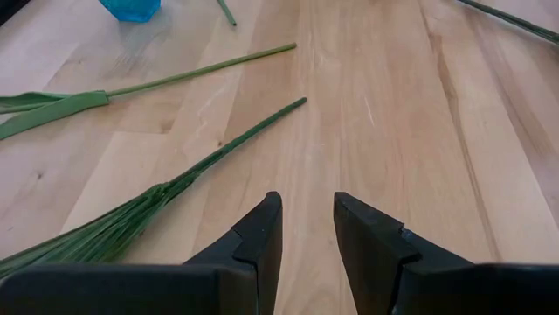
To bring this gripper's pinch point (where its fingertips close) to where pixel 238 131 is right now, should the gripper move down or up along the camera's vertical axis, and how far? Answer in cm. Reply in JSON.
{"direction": "up", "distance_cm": 4.3}

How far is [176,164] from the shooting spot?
0.216 metres

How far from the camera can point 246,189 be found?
20.4cm

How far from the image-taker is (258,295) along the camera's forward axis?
2.43 inches

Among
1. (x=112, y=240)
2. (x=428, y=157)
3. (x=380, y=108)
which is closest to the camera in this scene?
(x=112, y=240)

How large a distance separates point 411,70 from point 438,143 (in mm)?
89

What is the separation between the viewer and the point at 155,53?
0.294m

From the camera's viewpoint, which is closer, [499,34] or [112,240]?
[112,240]

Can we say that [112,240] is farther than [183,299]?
Yes

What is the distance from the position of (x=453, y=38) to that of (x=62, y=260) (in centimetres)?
38.5

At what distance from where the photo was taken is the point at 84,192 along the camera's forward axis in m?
0.205

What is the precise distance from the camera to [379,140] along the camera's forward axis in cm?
22.6

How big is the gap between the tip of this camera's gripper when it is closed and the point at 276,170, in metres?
0.104

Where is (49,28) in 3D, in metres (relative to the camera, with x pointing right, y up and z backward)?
(-0.271, 0.154, -0.326)

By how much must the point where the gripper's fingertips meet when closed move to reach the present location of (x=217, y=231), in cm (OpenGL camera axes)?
(-5.3, -2.8, -7.7)

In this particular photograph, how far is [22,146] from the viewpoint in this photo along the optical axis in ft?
0.756

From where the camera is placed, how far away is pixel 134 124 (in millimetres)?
240

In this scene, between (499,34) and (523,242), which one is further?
(499,34)

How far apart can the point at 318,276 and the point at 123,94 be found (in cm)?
23.3

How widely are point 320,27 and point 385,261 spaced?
30.3cm

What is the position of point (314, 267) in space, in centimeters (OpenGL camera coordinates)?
(2.0, -6.5, -17.3)

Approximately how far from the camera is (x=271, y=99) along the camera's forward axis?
9.98 inches

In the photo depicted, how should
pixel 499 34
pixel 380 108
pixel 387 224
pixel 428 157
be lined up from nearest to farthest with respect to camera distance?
pixel 387 224
pixel 428 157
pixel 380 108
pixel 499 34

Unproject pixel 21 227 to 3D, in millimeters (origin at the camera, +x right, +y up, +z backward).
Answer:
(-178, -46, -191)

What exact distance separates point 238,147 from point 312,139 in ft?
0.195

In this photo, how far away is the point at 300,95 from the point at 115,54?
0.666ft

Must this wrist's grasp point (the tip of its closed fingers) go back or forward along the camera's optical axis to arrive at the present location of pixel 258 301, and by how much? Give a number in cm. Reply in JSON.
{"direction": "back", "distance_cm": 4.6}
